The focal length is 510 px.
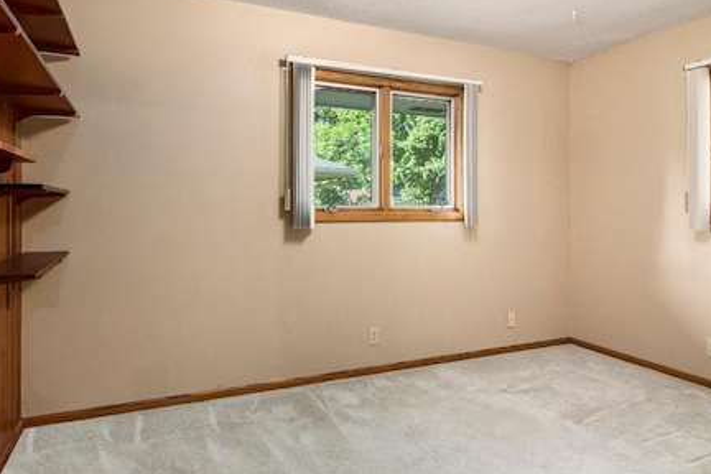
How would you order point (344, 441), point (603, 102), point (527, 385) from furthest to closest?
1. point (603, 102)
2. point (527, 385)
3. point (344, 441)

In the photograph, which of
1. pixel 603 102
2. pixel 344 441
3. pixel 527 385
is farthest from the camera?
pixel 603 102

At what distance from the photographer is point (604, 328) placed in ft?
13.6

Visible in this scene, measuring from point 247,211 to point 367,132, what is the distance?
1085mm

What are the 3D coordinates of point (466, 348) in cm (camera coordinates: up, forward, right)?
(-87, 406, 88)

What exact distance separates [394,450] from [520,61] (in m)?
3.21

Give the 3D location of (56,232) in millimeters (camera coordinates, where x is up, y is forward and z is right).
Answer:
(28, 2888, -1630)

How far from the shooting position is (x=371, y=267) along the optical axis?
368 centimetres

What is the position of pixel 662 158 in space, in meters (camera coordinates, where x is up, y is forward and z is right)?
(0.57, 3.62, 2.23)

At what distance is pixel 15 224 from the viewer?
2743mm

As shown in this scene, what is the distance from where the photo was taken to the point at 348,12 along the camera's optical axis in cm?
333

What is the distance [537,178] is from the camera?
14.1 feet

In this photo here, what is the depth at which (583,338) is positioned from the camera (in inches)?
172

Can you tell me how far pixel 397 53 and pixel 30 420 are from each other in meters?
3.20

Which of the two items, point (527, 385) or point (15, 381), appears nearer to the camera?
point (15, 381)

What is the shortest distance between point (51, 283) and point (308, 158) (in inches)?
63.6

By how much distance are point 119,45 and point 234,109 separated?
721mm

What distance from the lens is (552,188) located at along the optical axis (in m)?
4.36

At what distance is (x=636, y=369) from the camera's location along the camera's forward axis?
3738 millimetres

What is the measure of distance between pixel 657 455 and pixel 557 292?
6.89ft

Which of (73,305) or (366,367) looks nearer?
(73,305)

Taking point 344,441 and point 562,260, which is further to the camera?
point 562,260

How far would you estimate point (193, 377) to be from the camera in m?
3.21
